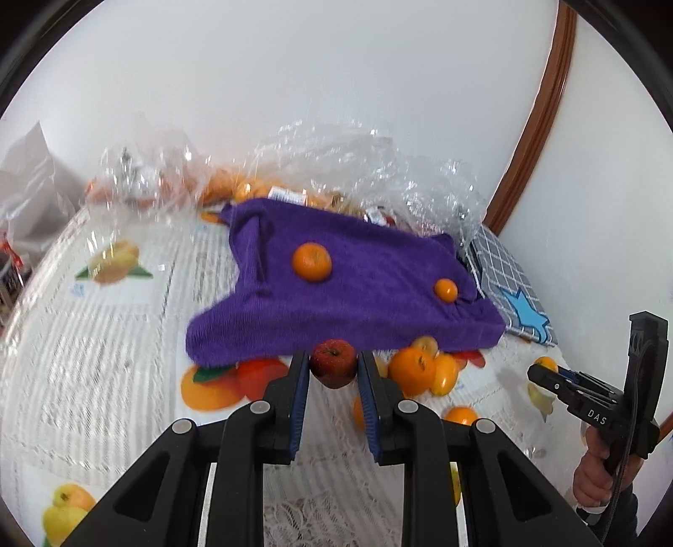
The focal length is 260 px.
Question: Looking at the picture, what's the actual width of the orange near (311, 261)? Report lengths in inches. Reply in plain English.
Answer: In reality, the orange near (311, 261) is 1.6 inches wide.

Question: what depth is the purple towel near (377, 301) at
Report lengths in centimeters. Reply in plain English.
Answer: The camera sees the purple towel near (377, 301) at a depth of 29.2 centimeters.

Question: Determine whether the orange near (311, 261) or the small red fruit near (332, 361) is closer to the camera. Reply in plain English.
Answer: Of the two, the orange near (311, 261) and the small red fruit near (332, 361), the one nearest the camera is the small red fruit.

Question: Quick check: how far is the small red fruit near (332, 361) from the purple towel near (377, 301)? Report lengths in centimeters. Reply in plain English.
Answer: Taking depth into account, the small red fruit near (332, 361) and the purple towel near (377, 301) are 18.9 centimeters apart.

